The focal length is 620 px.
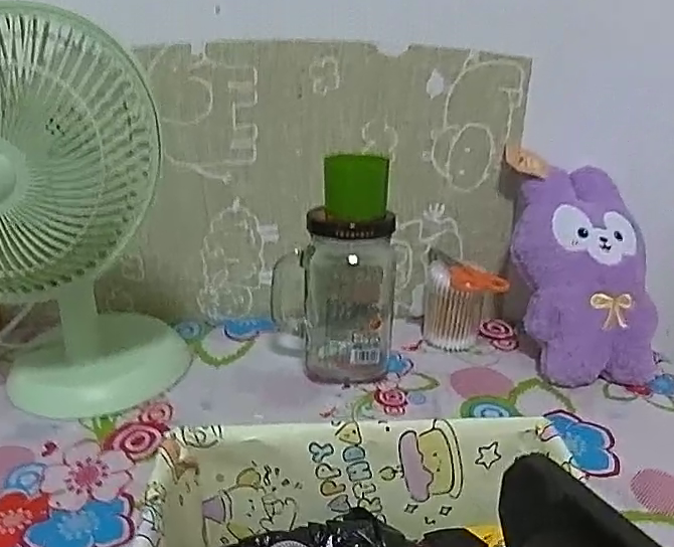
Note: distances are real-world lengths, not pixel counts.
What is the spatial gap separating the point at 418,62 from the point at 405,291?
238 millimetres

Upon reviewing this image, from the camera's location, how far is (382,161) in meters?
0.48

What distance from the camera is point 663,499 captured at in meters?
0.37

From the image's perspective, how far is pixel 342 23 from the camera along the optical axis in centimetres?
55.9

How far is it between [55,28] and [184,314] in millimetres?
365

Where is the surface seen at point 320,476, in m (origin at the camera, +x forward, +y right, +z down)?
(0.289, -0.008, 0.098)

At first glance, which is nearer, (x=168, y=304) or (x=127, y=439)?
(x=127, y=439)

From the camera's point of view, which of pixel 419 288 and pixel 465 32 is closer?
pixel 465 32

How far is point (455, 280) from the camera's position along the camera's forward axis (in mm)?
543

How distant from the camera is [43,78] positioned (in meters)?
0.34

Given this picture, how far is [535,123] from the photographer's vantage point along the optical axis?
1.973 ft

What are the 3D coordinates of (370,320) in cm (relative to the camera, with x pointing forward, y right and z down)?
(49.5, 2.7, 3.7)

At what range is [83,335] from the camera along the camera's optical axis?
50.7 cm

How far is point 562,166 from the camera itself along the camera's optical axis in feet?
2.02

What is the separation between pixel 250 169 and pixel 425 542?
0.43 meters

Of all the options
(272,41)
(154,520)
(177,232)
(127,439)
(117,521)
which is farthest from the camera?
(177,232)

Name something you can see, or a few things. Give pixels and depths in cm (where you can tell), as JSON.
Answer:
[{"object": "swab pot", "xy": [455, 316], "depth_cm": 57.5}, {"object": "glass jar", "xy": [349, 306]}, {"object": "green fan", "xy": [17, 175], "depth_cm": 35.2}]

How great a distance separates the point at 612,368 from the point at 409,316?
0.721ft
